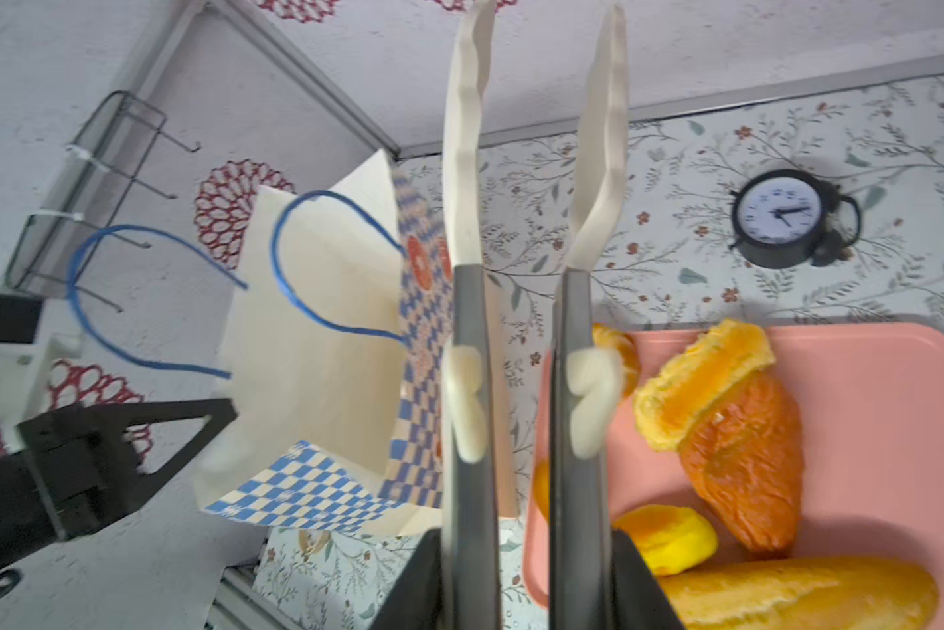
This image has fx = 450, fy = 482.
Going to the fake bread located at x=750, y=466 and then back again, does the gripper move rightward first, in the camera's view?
Yes

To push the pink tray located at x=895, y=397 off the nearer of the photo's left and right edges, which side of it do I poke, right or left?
Left

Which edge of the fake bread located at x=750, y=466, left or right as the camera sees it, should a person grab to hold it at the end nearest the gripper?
Left

